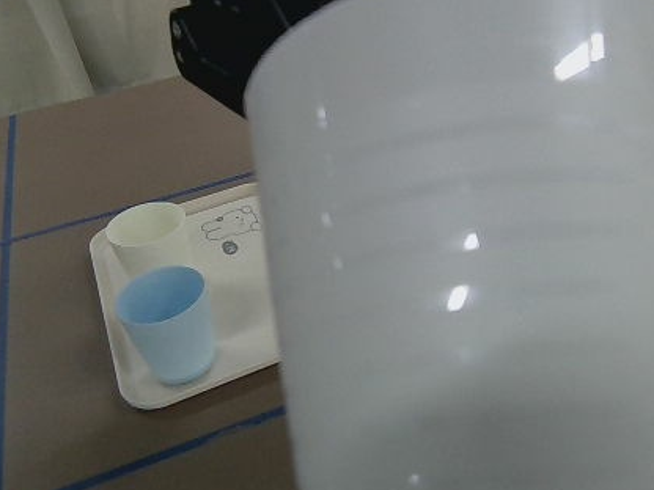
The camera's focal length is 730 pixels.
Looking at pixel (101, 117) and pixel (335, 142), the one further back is pixel (101, 117).
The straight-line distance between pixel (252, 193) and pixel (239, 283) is 17.1 cm.
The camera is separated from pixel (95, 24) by 174.1 cm.
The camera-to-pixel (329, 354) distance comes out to 11.4 cm.
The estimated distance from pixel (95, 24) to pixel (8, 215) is 94.1 cm.
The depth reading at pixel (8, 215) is 94.8 cm.
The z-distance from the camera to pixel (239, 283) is 76.9 cm.
